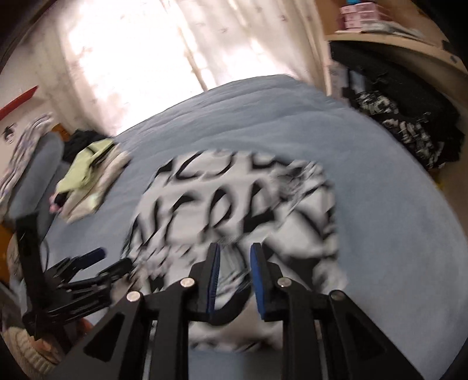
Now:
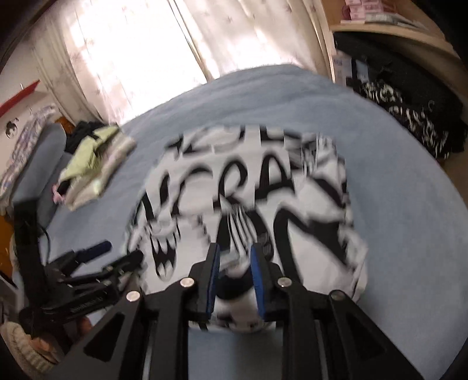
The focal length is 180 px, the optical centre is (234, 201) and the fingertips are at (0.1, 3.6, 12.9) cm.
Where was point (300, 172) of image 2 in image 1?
[287, 202]
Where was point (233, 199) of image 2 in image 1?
[221, 230]
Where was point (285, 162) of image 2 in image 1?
[273, 191]
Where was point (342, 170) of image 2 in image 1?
[330, 197]
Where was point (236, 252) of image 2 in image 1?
[223, 281]
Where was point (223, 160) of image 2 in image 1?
[212, 189]
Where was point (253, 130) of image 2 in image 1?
[245, 154]
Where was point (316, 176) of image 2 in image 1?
[300, 209]
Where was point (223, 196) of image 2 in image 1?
[212, 226]
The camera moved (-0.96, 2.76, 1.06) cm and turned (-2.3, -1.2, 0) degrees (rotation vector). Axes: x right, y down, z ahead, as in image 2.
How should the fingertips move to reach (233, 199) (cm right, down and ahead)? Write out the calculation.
In image 1: (221, 230)
Lens distortion: small
Corrected for the turn = (221, 230) rotated by (2.3, 1.2, 0) degrees = (225, 223)
Shift in y = 223 − 199 = 24 px
Pixels from centre = 223 − 201 = 22 px
Depth = (focal length × move down − pixels from centre × move ahead) ÷ shift = (180 × 2.76 − 22 × 1.06) ÷ 24 = (496.8 − 23.32) ÷ 24 = 473.48 ÷ 24 = 19.7 cm
Right of the camera = (x − centre x) × depth ÷ focal length = (233 − 234) × 19.7 ÷ 180 = -0.1 cm
Down from the camera = (y − centre y) × depth ÷ focal length = (199 − 201) × 19.7 ÷ 180 = -0.2 cm
From the fingertips = (right, down, depth) − fingertips = (-0.1, -0.2, 19.7) − (0.1, 3.6, 12.9) = (-0.2, -3.8, 6.8) cm
Is that point where the fingertips would close? no
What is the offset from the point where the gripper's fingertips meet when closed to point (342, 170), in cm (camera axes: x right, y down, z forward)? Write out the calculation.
In image 1: (330, 197)
Lens distortion: too large to triangulate
Estimated depth ≈ 20.8 cm
Right of the camera ≈ 14.6 cm
Down from the camera ≈ -4.1 cm
From the fingertips = (right, down, depth) − fingertips = (14.6, -4.1, 20.8) − (0.1, 3.6, 12.9) = (14.5, -7.7, 7.9) cm
Is that point where the fingertips would close? no
